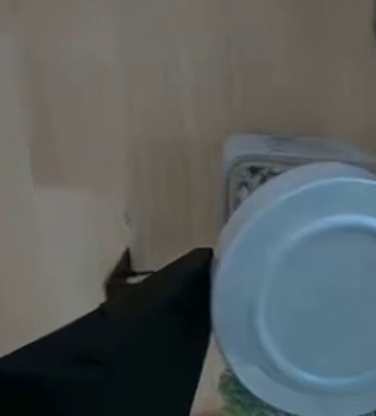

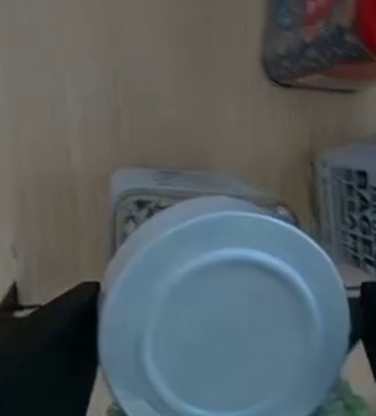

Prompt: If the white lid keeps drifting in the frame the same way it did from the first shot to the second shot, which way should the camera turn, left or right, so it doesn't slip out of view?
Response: left

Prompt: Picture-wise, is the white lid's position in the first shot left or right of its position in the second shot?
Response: right

